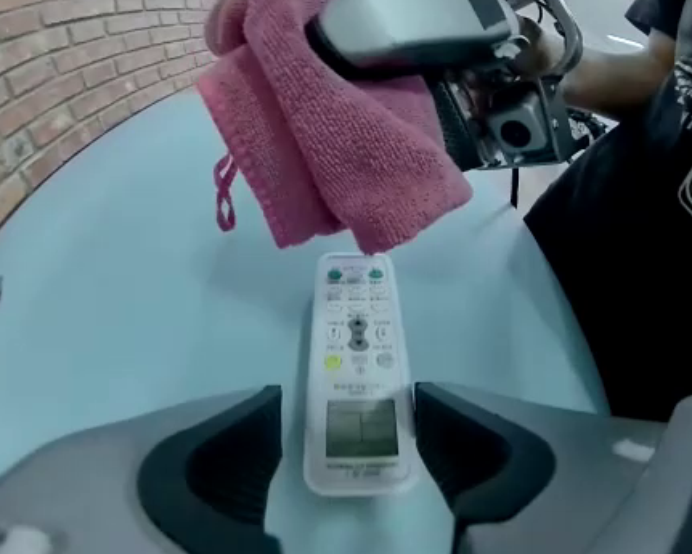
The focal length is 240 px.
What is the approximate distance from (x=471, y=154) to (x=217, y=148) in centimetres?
32.0

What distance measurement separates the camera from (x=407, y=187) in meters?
0.08

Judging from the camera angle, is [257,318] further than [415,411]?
Yes

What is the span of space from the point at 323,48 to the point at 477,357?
171 mm

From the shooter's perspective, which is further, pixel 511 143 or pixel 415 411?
pixel 511 143

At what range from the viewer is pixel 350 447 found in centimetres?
6.2

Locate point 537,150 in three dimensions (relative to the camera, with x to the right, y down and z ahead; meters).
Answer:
(0.116, -0.076, 0.113)

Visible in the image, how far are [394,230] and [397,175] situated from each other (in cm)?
1.9

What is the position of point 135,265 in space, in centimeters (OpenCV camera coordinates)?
(-17.2, -0.8, 16.1)

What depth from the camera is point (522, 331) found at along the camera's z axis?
146 millimetres

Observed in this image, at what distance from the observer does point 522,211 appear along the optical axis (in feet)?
0.76

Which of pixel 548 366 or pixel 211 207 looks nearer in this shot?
pixel 548 366

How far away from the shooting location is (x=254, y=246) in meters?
0.18

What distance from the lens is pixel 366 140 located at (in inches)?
2.84

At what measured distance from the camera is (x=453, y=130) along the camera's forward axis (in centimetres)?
12.3

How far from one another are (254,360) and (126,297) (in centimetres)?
11.7

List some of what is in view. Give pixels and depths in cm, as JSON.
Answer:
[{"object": "light blue table", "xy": [132, 296], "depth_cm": 14.5}, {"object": "white remote control", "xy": [355, 362], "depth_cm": 7.6}]

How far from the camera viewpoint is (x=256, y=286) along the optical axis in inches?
6.20
